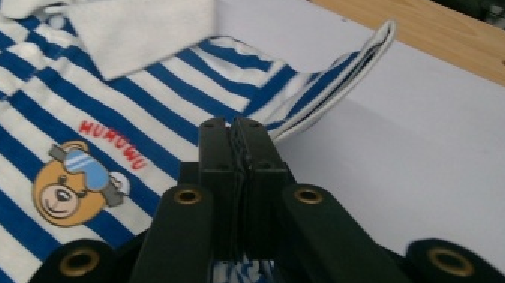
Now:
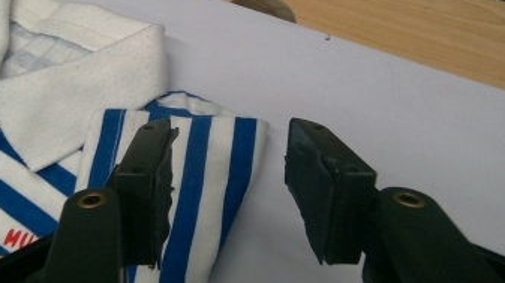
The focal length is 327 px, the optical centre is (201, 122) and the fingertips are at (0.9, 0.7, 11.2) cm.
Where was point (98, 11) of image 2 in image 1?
out of view
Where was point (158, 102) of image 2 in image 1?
[210, 41]
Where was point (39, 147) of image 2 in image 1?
[113, 61]
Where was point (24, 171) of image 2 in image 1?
[95, 80]
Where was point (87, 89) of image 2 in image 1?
[154, 21]
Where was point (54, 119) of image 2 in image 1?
[128, 40]
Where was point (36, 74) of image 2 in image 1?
[114, 2]
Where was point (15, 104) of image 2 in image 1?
[97, 22]
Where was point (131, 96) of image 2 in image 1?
[189, 32]
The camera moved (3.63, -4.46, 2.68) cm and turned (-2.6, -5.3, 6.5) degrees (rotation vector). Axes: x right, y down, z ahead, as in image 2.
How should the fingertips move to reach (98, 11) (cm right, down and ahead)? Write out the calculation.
Match in image 1: out of view, so can't triangulate
Estimated depth ≈ 17.0 cm
Right of the camera = (x − centre x) × depth / focal length = (98 − 201) × 17.0 / 327 = -5.4 cm
Down from the camera = (y − centre y) × depth / focal length = (11 − 122) × 17.0 / 327 = -5.8 cm
From the fingertips = (right, down, depth) − fingertips = (-5.4, -5.8, 17.0) − (0.9, 0.7, 11.2) = (-6.3, -6.5, 5.8) cm
Between the fingers? no
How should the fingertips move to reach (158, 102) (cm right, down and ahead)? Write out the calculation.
Match in image 1: (210, 41)
Lens distortion: small
Without the rotation = (210, 41) rotated by (2.6, 5.3, -6.5) degrees = (230, 22)
Shift in y = 22 − 102 = -80 px
Pixels from centre = 22 − 122 = -100 px
Depth = (focal length × move down − pixels from centre × move ahead) / shift = (327 × (-4.46) − (-100) × 2.68) / (-80) = (-1458.42 − (-268)) / (-80) = -1190.42 / (-80) = 14.9 cm
Right of the camera = (x − centre x) × depth / focal length = (158 − 201) × 14.9 / 327 = -2.0 cm
Down from the camera = (y − centre y) × depth / focal length = (102 − 122) × 14.9 / 327 = -0.9 cm
From the fingertips = (right, down, depth) − fingertips = (-2.0, -0.9, 14.9) − (0.9, 0.7, 11.2) = (-2.9, -1.6, 3.7) cm
Between the fingers? no
